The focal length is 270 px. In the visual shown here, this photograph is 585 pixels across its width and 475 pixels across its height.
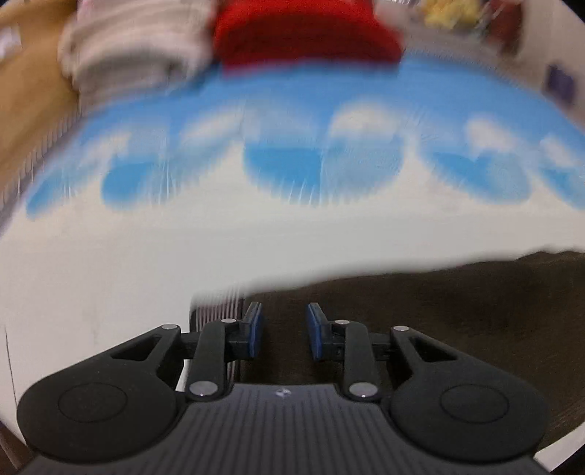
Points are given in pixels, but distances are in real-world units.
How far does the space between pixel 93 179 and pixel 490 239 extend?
2.303ft

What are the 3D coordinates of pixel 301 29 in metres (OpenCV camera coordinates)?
(0.041, -0.588, 0.576)

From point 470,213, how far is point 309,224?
233 mm

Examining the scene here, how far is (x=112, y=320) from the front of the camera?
0.256 metres

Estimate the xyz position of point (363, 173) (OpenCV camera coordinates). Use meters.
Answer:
(0.114, -0.104, 0.380)

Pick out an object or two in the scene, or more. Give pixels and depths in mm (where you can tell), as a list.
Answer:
- pants (438,311)
- red cloth (307,33): 585 mm
- blue fan-pattern band (292,121)

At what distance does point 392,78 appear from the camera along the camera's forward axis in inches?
25.79

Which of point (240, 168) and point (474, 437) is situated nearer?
point (474, 437)

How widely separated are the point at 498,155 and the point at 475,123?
13.6cm

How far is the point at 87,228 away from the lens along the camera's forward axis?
35.8cm

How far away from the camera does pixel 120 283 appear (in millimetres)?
287

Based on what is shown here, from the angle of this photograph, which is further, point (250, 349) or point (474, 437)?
point (250, 349)

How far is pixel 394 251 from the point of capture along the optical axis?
290 mm

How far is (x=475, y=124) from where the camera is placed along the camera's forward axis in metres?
0.480

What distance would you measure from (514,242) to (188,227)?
1.468ft

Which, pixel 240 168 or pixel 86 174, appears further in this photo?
pixel 86 174

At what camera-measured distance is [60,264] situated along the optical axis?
31.6 centimetres

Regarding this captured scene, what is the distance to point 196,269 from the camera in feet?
0.962
